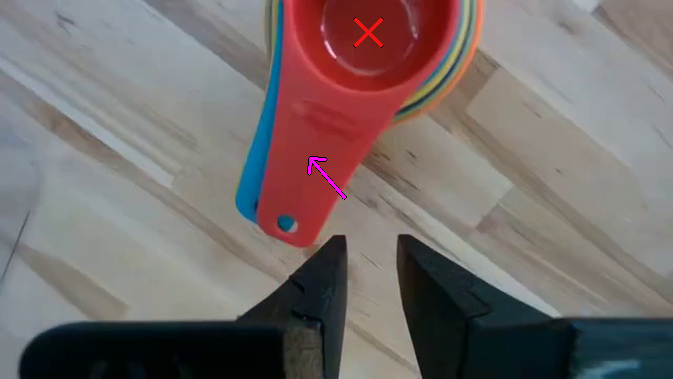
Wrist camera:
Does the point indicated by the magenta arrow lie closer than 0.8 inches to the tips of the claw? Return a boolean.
false
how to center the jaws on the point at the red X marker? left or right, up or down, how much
left: 0.0 inches, up: 2.6 inches
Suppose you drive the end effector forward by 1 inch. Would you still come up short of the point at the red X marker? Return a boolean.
true
